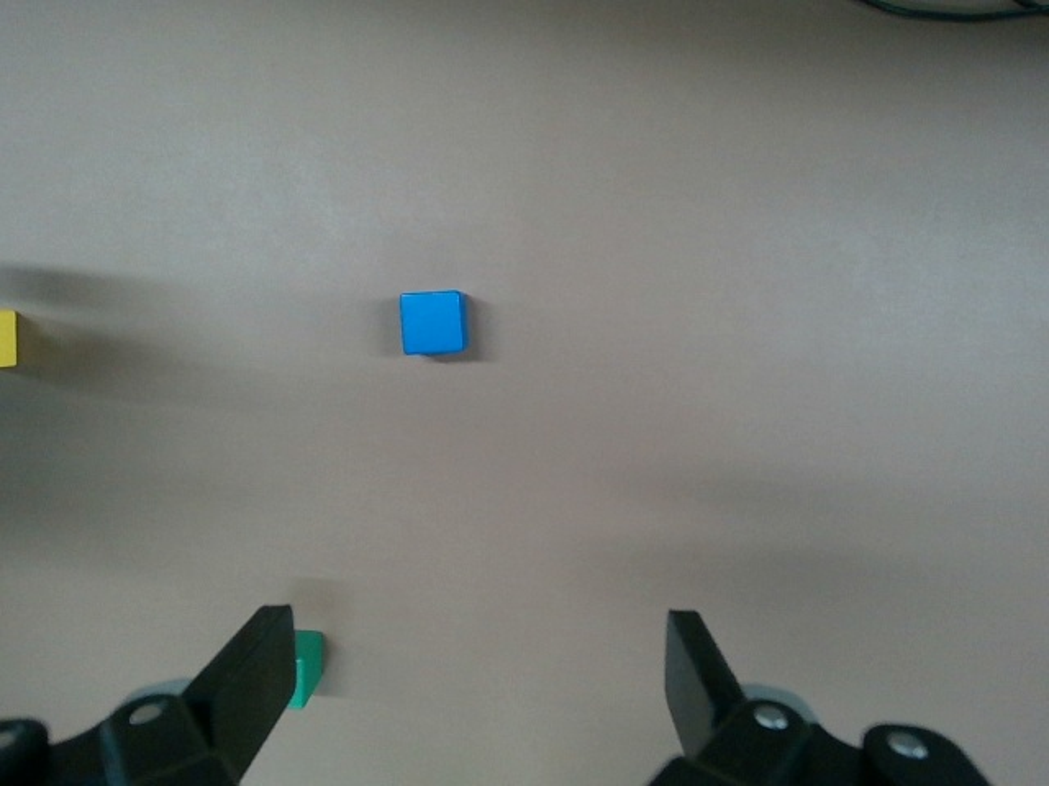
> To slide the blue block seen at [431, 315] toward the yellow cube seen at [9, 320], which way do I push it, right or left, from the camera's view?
left
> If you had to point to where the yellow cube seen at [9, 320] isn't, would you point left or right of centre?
right
